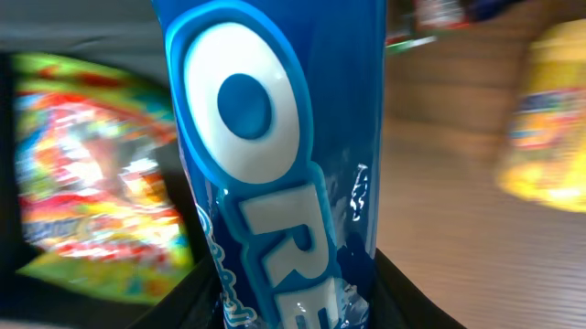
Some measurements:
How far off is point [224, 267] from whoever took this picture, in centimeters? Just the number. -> 7
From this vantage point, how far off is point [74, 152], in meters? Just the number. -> 0.21
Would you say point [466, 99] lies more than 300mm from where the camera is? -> no
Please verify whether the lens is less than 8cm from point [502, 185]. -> no
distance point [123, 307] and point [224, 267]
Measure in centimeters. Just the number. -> 20
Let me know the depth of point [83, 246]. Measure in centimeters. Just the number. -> 23
